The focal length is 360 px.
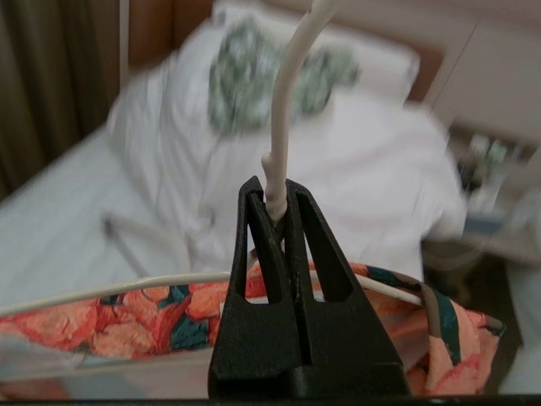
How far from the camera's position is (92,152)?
1197 mm

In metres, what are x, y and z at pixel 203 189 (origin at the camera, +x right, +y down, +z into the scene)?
(-0.177, -0.035, 0.951)

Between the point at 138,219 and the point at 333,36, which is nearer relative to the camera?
the point at 138,219

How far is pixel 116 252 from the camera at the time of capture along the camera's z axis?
3.056 ft

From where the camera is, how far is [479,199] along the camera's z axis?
4.554 ft

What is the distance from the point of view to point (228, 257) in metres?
0.901

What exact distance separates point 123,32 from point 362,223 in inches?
42.80

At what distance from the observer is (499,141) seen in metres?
1.595

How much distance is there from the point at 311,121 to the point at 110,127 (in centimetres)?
70.4

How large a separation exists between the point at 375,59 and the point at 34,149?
1567 mm

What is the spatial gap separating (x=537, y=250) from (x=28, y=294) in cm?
168.8

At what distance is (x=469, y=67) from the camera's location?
1.452 meters

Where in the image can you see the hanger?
[73, 293]

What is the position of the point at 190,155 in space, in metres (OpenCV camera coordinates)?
(-0.209, -0.124, 0.941)

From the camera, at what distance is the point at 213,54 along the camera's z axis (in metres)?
0.948

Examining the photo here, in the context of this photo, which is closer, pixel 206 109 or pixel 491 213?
pixel 206 109

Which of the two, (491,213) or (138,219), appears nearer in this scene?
(138,219)

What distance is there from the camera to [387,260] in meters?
1.011
